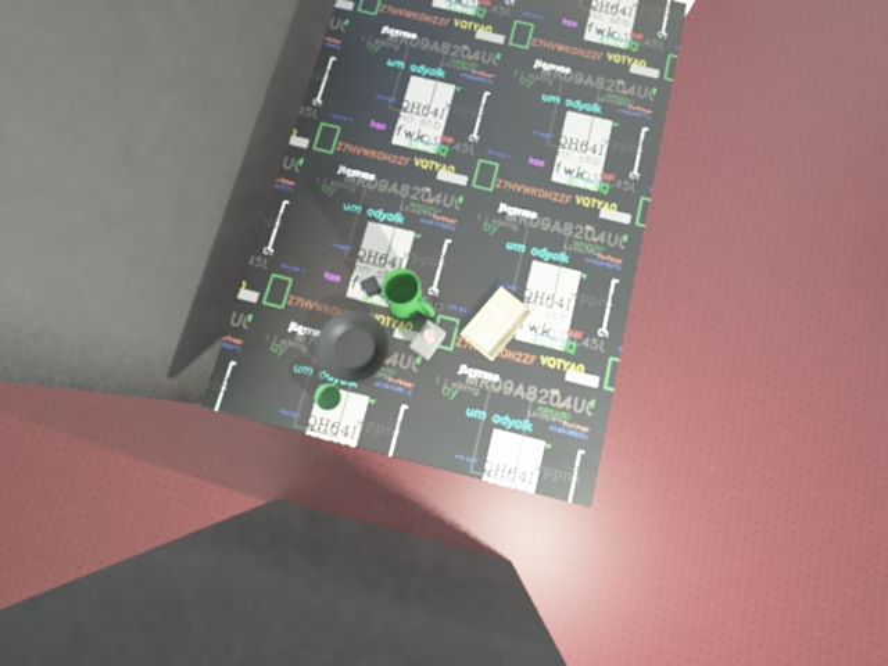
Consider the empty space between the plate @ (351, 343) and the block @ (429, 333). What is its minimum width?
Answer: 4.0 cm.
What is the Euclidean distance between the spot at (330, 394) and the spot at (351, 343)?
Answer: 10.9 cm.
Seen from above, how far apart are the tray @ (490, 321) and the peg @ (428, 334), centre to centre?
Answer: 13.8 cm.
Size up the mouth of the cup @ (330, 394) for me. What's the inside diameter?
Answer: 4.9 cm.
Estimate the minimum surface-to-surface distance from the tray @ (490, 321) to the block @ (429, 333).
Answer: 3.0 cm.
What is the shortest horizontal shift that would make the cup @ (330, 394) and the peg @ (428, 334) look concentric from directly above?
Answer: 22.4 cm.
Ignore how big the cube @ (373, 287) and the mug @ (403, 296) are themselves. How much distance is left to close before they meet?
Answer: 1.5 cm.
